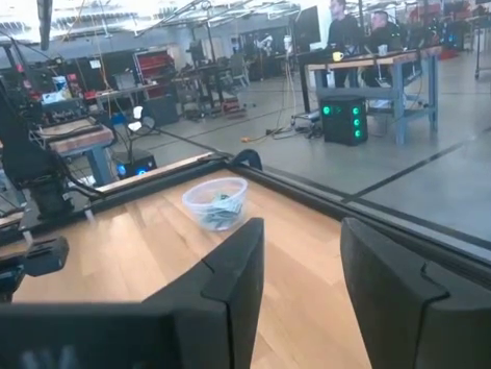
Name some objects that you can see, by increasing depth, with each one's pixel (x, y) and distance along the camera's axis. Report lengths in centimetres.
clear plastic bowl: [216, 204], 50.1 cm
wooden workbench: [134, 249], 51.5 cm
black computer tower: [135, 162], 267.0 cm
wooden workbench: [392, 57], 299.3 cm
black computer tower: [343, 119], 340.0 cm
black monitor: [306, 26], 349.4 cm
black monitor: [196, 49], 473.5 cm
office chair: [237, 65], 481.9 cm

